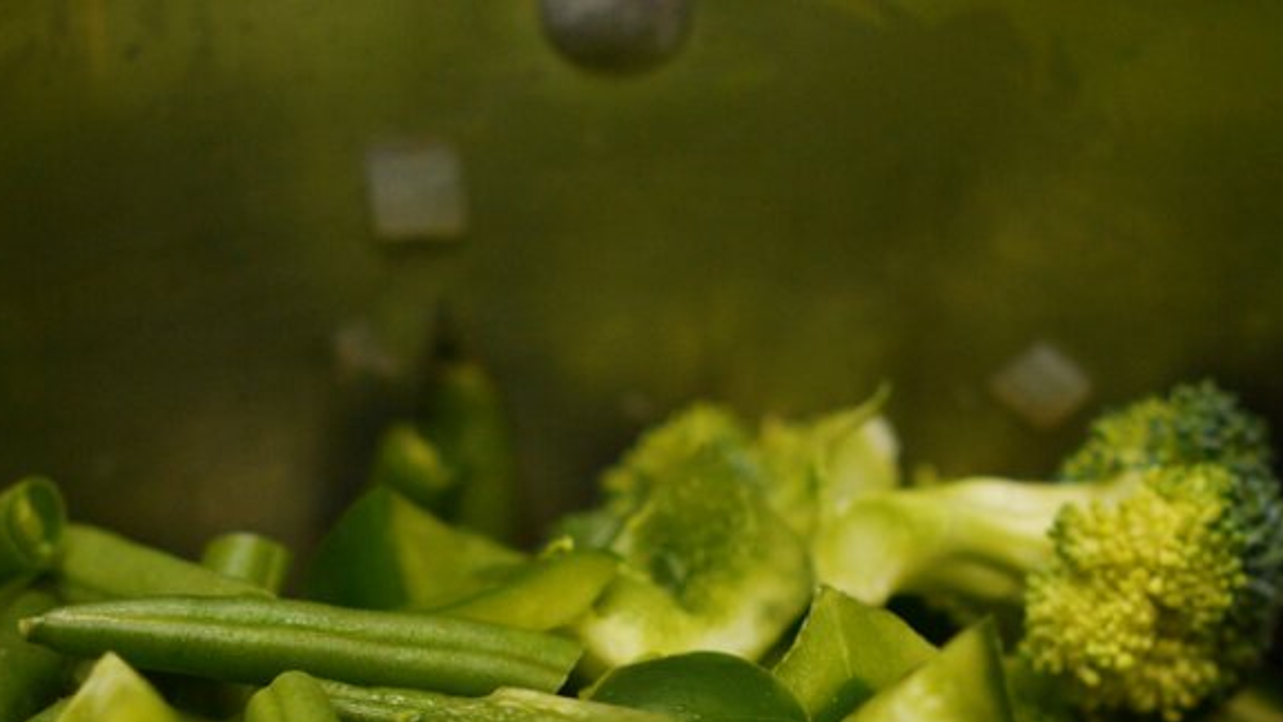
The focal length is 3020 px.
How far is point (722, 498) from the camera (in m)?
0.315
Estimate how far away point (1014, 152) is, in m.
0.330
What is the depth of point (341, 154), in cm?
33.4
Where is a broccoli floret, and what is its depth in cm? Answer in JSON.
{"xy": [1103, 553], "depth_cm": 30.6}
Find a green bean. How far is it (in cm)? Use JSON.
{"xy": [310, 642], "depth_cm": 28.0}
